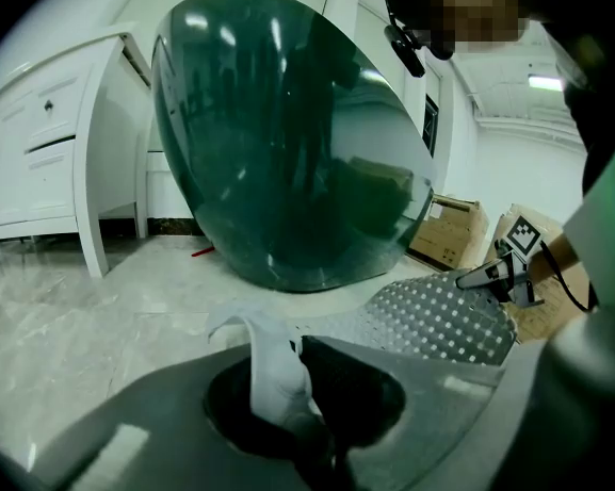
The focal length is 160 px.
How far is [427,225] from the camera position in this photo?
1.10 m

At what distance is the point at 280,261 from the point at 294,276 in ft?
0.22

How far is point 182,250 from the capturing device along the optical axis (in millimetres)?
578

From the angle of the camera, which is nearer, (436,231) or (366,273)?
(366,273)

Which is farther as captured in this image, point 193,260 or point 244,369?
point 193,260

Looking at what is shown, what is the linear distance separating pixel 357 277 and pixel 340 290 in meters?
0.08

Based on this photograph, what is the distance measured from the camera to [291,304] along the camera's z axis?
0.42 m

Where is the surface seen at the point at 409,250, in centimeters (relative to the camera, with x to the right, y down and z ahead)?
(85.5, 3.8, 123.6)

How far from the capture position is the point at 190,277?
1.403 ft

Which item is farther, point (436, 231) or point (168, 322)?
point (436, 231)

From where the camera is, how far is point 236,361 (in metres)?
0.06

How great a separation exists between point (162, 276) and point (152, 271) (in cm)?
5.8

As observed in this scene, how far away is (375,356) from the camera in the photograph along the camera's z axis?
0.07 meters

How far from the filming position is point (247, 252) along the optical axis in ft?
1.24

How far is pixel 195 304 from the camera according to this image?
332 mm

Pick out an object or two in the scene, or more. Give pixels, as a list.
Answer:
- bathtub (282, 143)

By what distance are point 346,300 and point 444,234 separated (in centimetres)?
102.6

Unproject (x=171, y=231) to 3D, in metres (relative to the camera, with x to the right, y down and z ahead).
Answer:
(-0.733, -0.083, 0.700)
